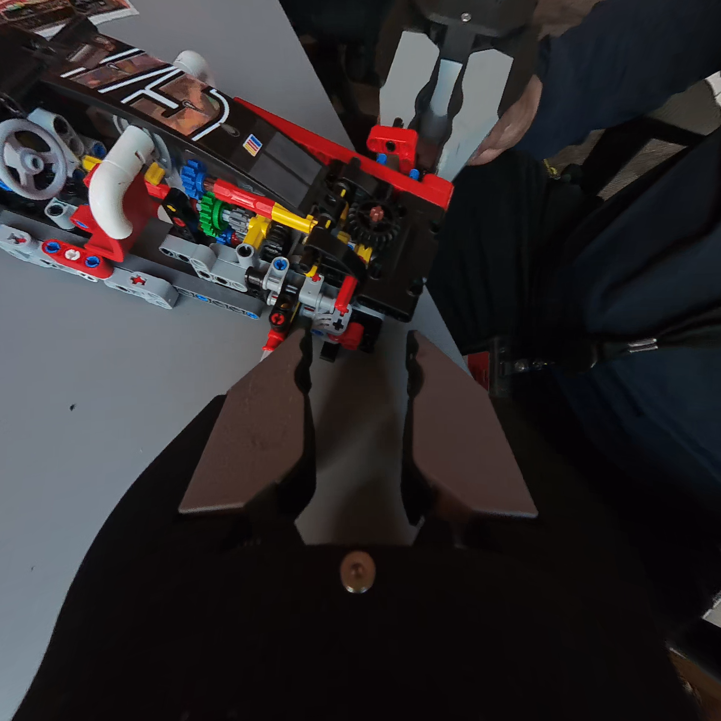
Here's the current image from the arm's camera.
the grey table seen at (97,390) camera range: 13.1 cm
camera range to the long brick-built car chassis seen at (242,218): 12.4 cm
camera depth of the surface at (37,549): 11.4 cm
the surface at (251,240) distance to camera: 12.1 cm
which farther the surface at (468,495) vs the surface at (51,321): The surface at (51,321)
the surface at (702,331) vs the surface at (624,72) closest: The surface at (702,331)
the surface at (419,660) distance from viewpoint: 4.1 cm
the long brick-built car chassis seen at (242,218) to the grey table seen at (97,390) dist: 9.7 cm
